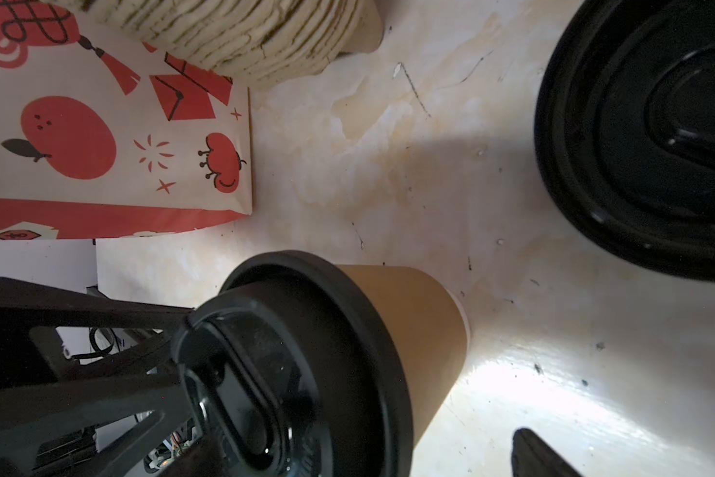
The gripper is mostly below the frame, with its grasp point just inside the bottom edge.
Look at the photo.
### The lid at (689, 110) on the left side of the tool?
Nope.

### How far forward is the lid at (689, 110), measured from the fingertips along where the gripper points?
About 4.4 cm.

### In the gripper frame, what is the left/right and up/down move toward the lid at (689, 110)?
Right by 9.5 cm, up by 8.3 cm.

